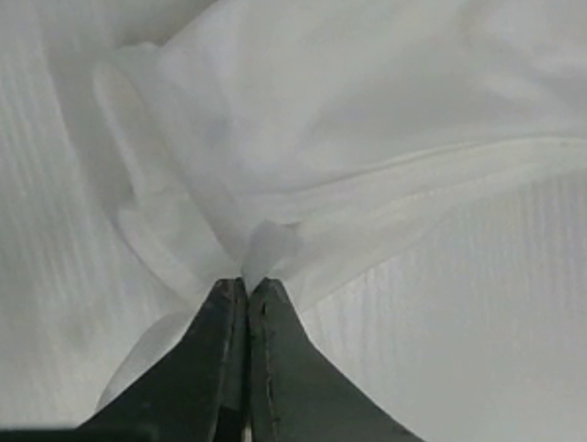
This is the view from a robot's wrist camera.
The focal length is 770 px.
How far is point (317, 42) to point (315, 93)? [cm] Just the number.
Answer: 1.4
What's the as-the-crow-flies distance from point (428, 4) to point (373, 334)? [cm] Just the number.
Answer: 10.1
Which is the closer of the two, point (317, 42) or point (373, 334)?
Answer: point (317, 42)
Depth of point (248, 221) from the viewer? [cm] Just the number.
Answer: 21.4
